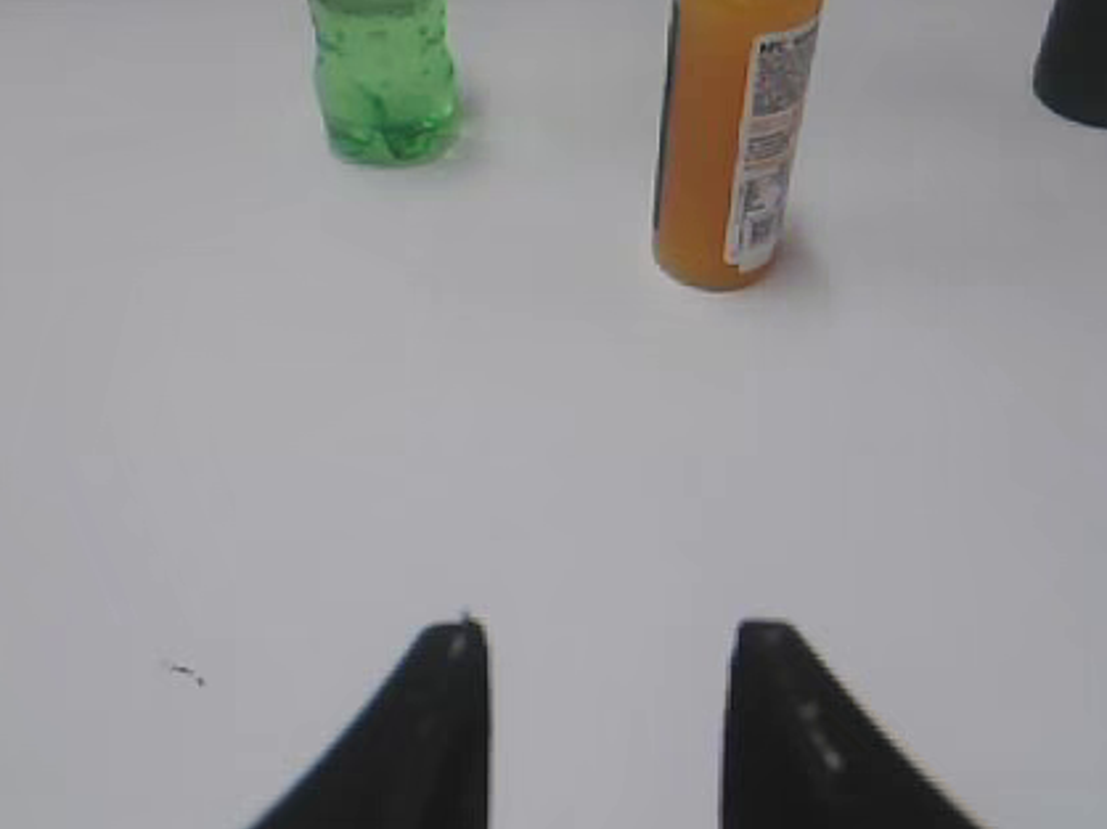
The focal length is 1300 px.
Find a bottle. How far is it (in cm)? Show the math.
Location: (740, 112)
Opposite edges: (671, 25), (815, 50)
Size in the image = √((815 − 671)² + (50 − 25)²) = 146 px
Actual size ≈ 5.0 cm
Depth = focal length × actual size ÷ size in the image = 1300 × 5.0 ÷ 146 = 44.5 cm
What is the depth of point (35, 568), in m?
0.415
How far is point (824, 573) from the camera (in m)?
0.427
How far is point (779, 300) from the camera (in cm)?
52.3
